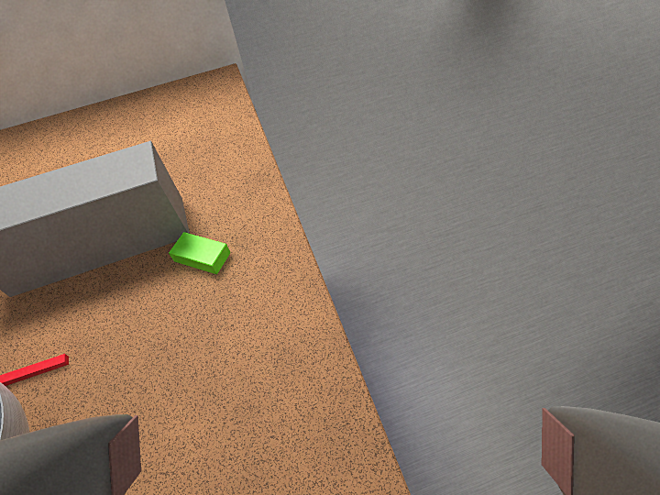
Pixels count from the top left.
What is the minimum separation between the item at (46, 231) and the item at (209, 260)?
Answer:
5 mm
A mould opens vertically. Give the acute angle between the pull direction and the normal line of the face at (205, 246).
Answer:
0 deg
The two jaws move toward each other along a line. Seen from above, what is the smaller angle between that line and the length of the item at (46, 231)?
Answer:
19 deg
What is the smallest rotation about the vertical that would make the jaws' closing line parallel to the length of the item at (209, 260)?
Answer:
22 deg
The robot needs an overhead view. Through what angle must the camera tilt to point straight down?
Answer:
37 deg
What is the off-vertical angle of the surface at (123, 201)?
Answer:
0 deg
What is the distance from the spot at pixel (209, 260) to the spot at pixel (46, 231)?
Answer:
168 mm
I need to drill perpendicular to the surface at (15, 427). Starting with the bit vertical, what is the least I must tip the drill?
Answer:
86 deg
